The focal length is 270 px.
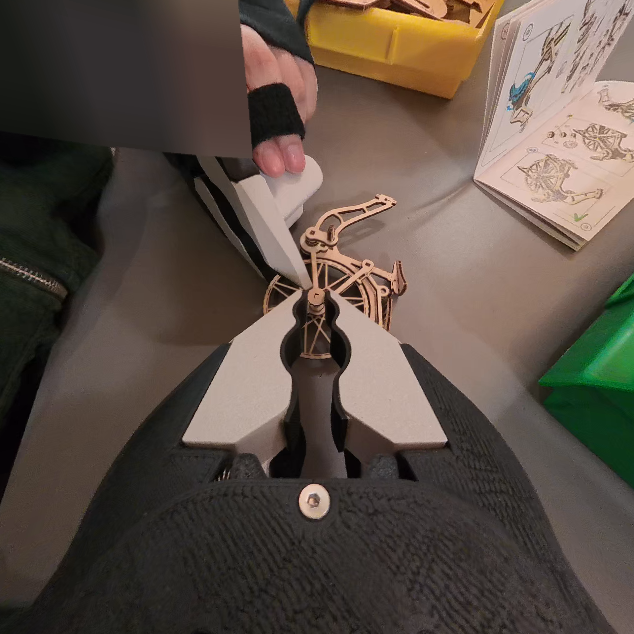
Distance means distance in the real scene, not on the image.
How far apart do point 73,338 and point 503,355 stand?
284 millimetres

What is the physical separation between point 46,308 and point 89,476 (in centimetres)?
10.4

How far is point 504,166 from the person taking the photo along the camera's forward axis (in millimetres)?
208

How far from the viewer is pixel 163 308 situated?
0.187 meters

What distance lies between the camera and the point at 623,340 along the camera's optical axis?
11.4cm

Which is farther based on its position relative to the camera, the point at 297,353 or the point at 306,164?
the point at 306,164

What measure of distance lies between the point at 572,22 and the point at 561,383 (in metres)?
0.212

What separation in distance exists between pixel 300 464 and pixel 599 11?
0.333 meters

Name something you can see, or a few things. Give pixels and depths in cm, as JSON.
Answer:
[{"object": "white instruction booklet", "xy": [562, 144], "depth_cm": 20.7}, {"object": "bright yellow bin", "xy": [394, 51], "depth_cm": 21.6}, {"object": "plain grey-brown table", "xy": [446, 308], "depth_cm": 17.7}, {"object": "light tan wooden wheel model", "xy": [346, 278], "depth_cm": 17.6}, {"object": "vivid green bin", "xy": [597, 387], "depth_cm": 10.5}]

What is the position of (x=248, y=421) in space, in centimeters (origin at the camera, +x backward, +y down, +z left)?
(-6.9, 2.7, 1.8)

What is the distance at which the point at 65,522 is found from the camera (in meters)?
0.146

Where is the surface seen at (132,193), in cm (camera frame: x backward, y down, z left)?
(-22.5, -10.4, 15.5)

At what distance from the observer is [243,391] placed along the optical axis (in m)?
0.077

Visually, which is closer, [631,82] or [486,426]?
[486,426]

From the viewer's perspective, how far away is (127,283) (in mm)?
196

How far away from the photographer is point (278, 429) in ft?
0.227

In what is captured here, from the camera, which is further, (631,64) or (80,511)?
(631,64)

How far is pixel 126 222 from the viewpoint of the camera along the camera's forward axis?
21.4cm
